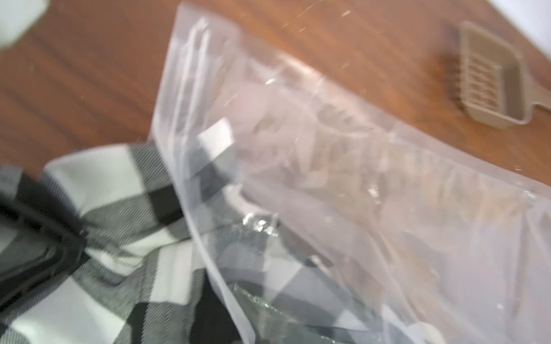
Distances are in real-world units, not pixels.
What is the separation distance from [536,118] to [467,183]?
19.9 centimetres

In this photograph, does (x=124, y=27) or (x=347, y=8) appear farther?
(x=347, y=8)

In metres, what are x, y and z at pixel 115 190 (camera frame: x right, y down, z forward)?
(-0.094, 0.010, 0.150)

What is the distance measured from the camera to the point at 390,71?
35.9 centimetres

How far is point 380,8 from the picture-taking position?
0.387 m

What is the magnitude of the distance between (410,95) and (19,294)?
39.5 cm

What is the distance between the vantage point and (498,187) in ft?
1.229

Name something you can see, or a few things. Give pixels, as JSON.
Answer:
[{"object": "shirt", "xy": [109, 192]}]

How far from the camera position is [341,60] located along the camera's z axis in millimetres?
329

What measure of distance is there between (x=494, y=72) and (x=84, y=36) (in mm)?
491

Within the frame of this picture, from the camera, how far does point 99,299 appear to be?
0.145 metres

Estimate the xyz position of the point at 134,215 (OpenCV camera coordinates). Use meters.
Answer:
(-0.085, 0.025, 0.155)

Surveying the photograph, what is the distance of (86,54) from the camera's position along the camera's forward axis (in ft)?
0.683

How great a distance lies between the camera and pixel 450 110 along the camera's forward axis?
1.263ft

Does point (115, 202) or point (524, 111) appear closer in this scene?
point (115, 202)

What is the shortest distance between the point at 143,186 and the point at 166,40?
5.65 inches

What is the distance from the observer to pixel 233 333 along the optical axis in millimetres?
165
